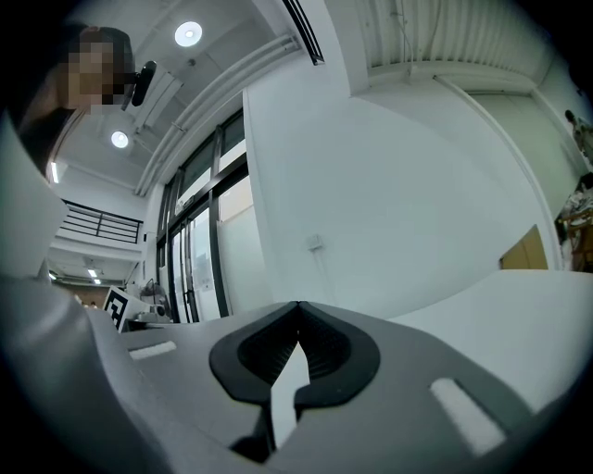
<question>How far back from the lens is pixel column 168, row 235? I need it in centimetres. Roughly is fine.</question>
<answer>242 centimetres.</answer>
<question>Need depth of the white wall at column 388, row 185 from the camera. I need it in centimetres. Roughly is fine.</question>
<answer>72 centimetres.</answer>
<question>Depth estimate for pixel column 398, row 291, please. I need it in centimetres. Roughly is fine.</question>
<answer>60 centimetres.</answer>
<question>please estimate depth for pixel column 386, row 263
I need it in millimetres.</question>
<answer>658 millimetres.</answer>
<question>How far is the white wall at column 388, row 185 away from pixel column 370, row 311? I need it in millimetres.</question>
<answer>724 millimetres.</answer>
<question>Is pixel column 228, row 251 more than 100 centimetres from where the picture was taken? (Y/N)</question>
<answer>Y.</answer>
